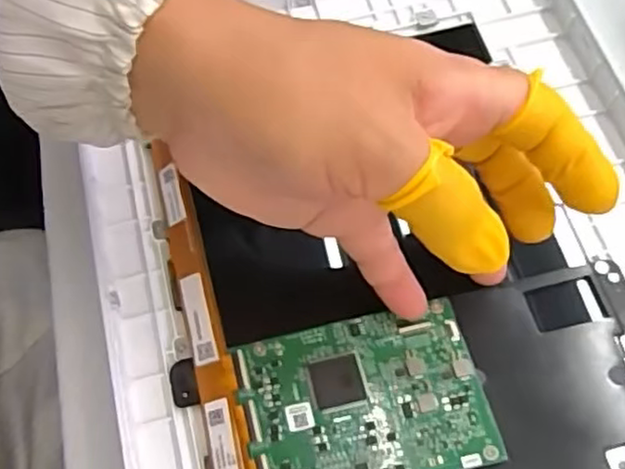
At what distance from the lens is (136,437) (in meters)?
0.255

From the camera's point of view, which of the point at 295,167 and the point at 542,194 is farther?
the point at 542,194

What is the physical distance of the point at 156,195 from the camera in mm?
310

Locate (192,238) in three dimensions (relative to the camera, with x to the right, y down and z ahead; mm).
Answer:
(-54, 2, 291)

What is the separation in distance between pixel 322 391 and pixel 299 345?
0.022m

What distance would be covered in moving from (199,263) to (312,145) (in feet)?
0.394

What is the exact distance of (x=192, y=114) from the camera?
0.197 m

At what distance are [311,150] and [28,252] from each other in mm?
359

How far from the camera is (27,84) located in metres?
0.203

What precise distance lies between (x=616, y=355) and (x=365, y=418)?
106mm

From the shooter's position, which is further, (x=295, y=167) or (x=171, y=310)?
(x=171, y=310)

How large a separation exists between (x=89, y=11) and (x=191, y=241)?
118 mm

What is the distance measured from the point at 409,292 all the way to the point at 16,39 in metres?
0.165

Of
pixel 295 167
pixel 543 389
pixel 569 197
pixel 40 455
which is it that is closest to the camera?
pixel 295 167

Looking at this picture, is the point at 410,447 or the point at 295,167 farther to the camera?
the point at 410,447

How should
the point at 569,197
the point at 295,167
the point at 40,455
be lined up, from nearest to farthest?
the point at 295,167, the point at 569,197, the point at 40,455

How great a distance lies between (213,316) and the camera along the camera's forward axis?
0.272m

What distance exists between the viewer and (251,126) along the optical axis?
18.5 cm

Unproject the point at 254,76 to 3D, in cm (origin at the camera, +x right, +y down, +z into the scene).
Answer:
(-1.6, -4.2, 18.4)

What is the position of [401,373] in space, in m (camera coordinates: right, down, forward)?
(0.035, 0.056, 0.261)

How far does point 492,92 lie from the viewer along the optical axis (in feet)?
0.692

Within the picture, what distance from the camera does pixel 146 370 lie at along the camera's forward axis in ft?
0.886

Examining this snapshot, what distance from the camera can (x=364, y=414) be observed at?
0.253 metres
